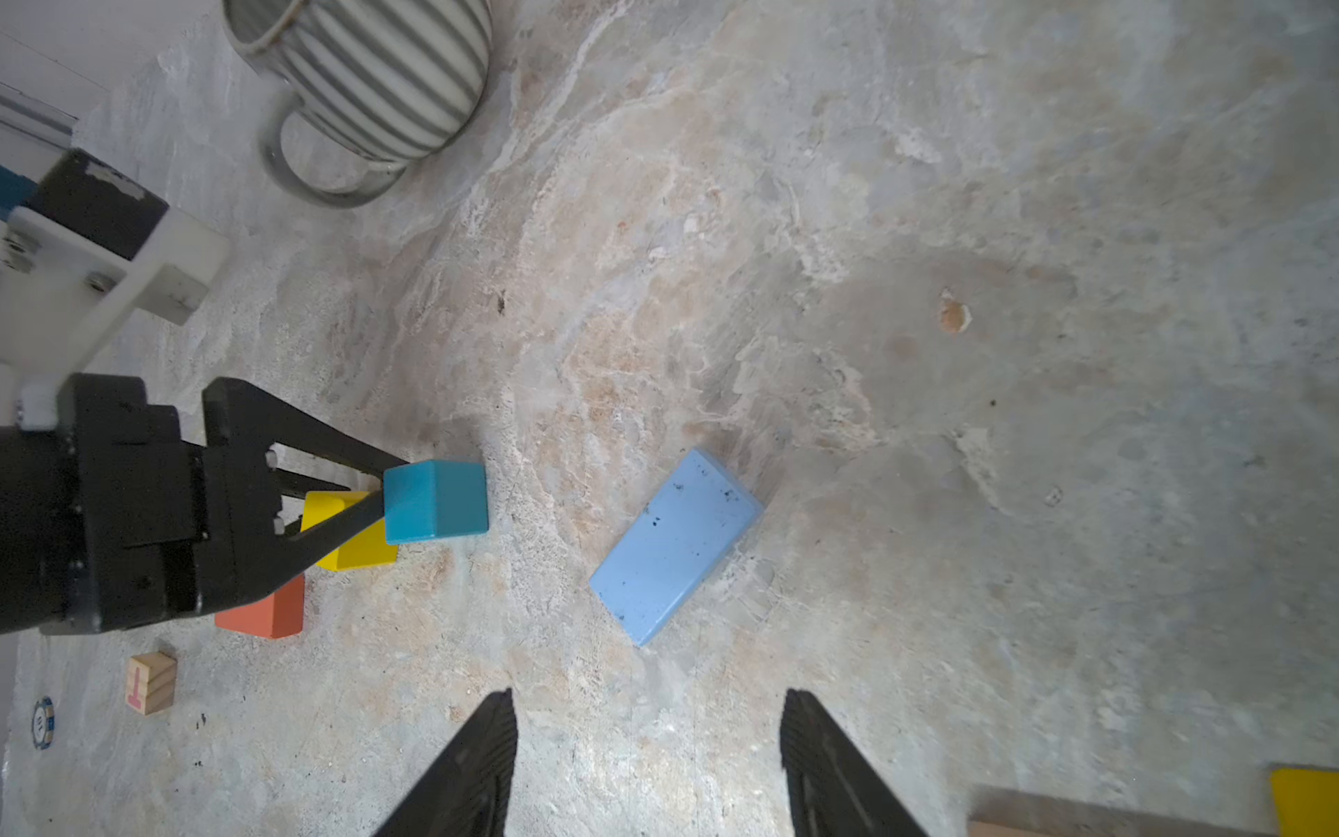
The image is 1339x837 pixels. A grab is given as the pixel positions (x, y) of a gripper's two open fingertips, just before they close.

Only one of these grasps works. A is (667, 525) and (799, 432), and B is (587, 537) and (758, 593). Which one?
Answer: B

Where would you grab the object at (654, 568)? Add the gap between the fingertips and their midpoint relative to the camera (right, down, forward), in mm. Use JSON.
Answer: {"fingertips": [[633, 491], [732, 605]], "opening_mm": 52, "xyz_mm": [12, 31, 168]}

